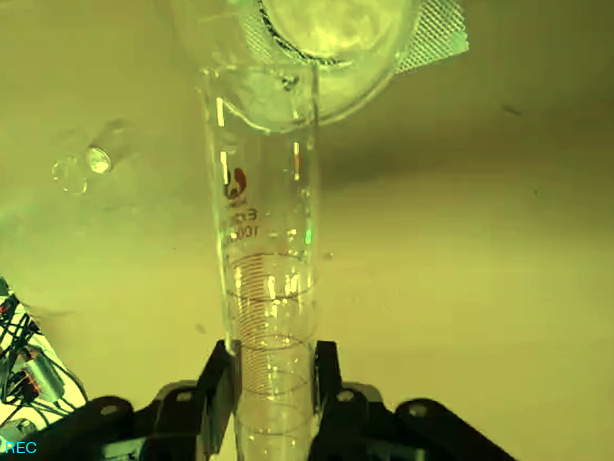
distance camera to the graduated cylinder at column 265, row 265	5.0 inches
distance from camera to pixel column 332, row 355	5.4 inches
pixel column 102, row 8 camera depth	15.1 inches
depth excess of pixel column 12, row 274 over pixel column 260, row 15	8.9 inches
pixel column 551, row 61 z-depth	13.7 inches
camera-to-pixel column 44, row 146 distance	18.6 inches
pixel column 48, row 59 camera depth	16.5 inches
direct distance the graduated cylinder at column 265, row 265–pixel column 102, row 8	15.1 inches
